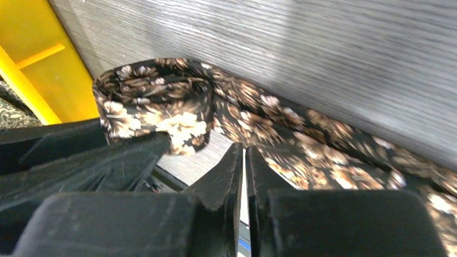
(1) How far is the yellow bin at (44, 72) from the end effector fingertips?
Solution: roughly 201 millimetres
